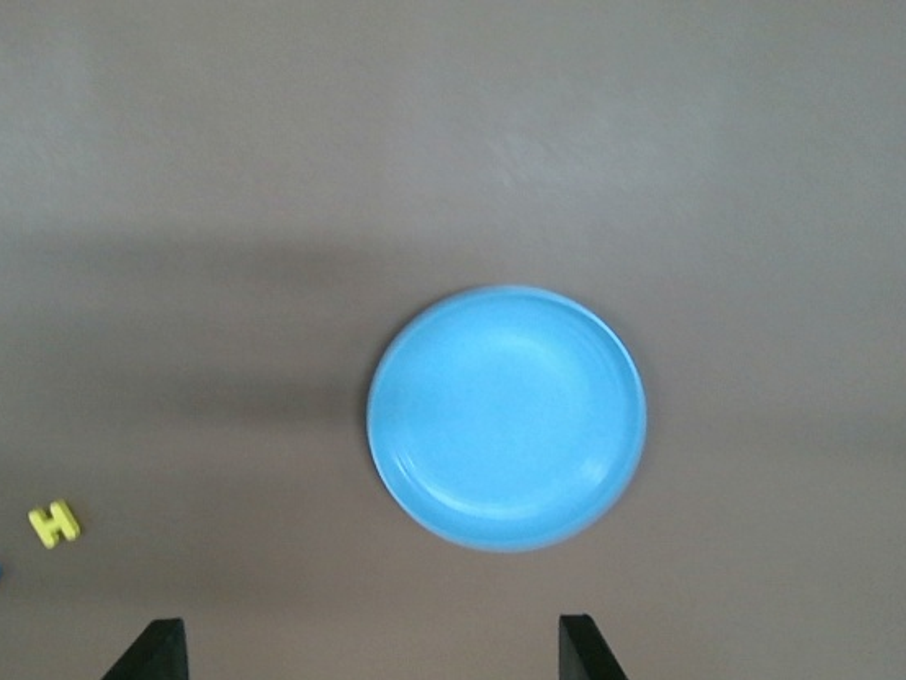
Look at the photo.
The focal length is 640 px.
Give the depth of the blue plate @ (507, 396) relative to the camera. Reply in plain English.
That's 46.6 cm.
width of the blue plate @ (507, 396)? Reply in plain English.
Something like 19.6 cm.
